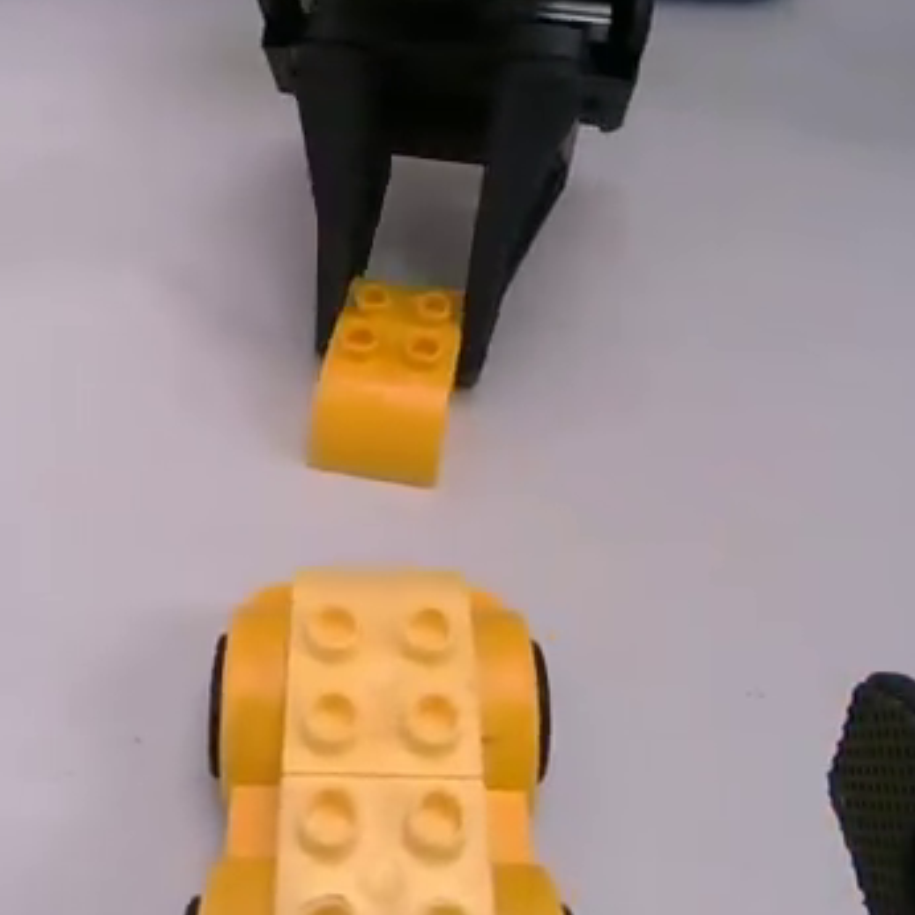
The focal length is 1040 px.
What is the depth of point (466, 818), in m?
0.155
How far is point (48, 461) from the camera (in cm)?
25.6
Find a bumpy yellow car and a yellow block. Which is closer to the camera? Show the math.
Bumpy yellow car: at (379, 696), depth ≈ 17.1 cm
Yellow block: at (390, 366), depth ≈ 25.0 cm
Compare the depths: 17.1 < 25.0
Closer to the camera: bumpy yellow car
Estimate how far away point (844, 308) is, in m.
0.300
